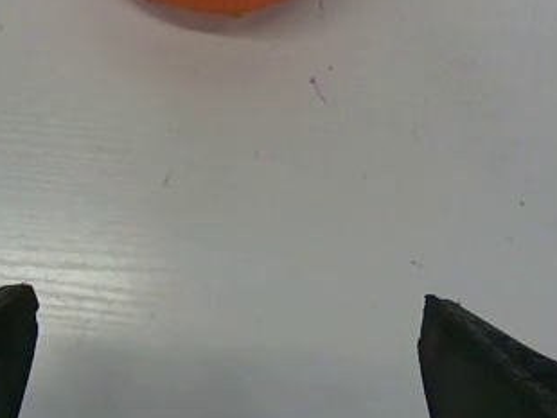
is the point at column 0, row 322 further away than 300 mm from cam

no

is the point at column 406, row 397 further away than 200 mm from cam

yes

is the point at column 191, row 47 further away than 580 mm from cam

no

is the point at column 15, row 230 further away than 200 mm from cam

yes

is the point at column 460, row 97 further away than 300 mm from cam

yes

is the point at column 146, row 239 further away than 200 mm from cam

yes

